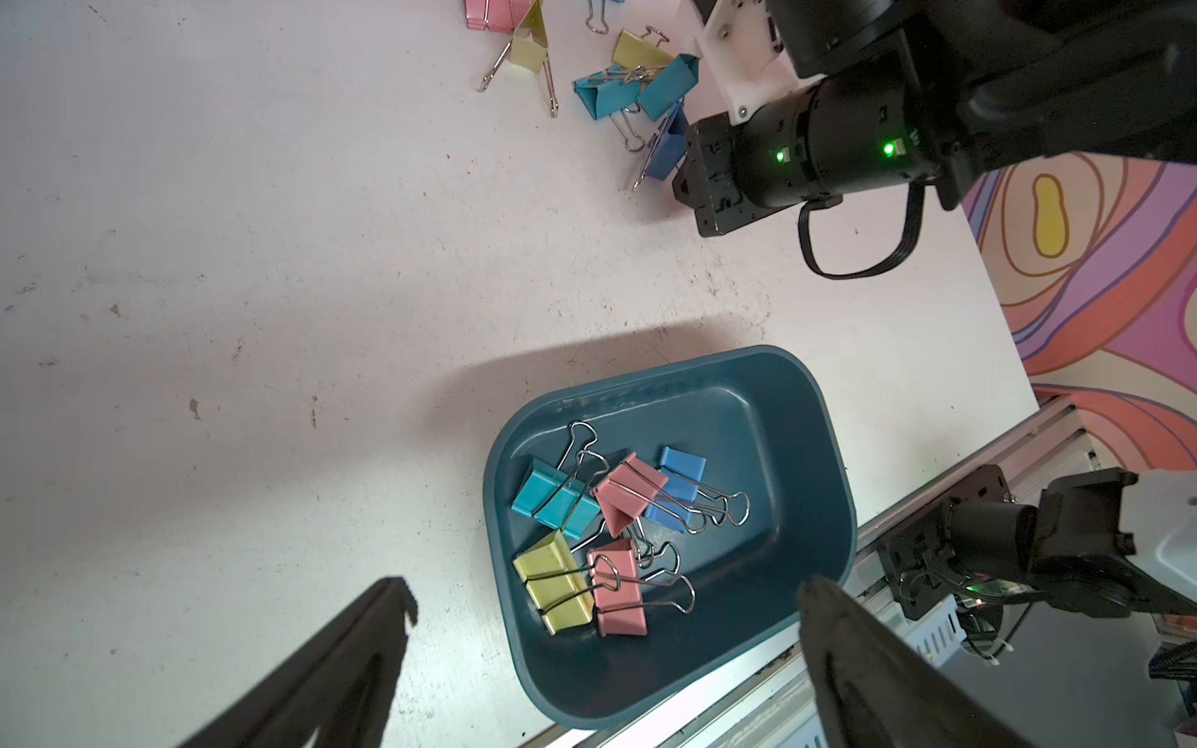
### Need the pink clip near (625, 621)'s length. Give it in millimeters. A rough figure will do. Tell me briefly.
Roughly 57mm at its longest.

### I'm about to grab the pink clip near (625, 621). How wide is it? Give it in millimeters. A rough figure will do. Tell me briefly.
About 32mm across.

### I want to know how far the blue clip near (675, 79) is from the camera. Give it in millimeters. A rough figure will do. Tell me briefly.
The blue clip near (675, 79) sits about 339mm away.

